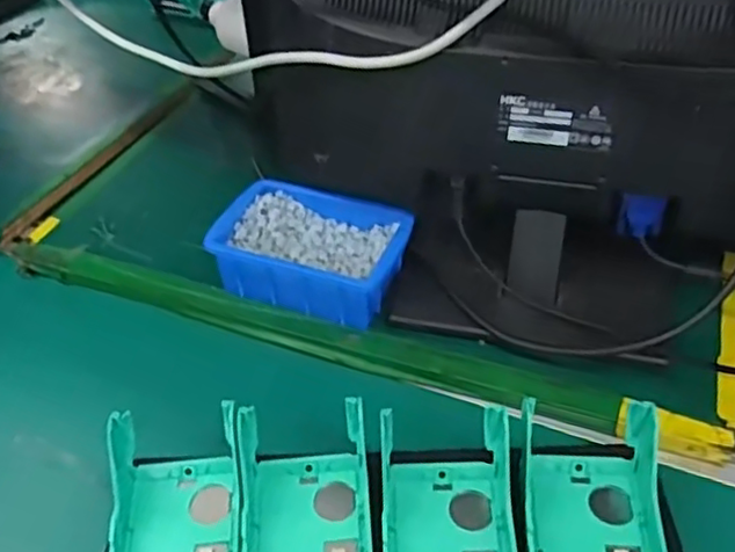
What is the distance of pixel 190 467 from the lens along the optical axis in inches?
18.56

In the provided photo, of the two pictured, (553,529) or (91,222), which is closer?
(553,529)

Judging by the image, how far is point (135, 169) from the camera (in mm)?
729

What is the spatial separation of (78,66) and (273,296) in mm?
548

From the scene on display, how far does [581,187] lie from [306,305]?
0.738 ft

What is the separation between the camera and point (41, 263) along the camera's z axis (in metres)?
0.635

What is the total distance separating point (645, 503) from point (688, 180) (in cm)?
22.0

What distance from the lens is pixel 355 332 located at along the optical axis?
554 millimetres

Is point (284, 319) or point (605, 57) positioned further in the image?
point (284, 319)

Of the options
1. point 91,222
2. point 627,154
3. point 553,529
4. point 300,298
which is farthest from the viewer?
point 91,222

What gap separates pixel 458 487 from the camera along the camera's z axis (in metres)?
0.454

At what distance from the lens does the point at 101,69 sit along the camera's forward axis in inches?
36.38

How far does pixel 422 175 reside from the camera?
1.807ft

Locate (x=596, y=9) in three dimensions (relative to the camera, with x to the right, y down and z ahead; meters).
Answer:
(0.147, -0.170, 0.459)

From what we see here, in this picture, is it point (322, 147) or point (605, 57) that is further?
point (322, 147)

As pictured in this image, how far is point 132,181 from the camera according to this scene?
0.713 meters

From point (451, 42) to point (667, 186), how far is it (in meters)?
0.182

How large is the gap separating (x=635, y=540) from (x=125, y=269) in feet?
1.410

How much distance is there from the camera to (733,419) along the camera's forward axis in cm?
47.5

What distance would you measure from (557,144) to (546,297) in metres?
0.120

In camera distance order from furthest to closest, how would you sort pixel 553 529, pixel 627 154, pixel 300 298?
1. pixel 300 298
2. pixel 627 154
3. pixel 553 529

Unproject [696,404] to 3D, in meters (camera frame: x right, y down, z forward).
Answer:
(0.225, 0.088, 0.491)

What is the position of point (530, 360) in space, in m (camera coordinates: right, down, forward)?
(0.121, 0.062, 0.531)
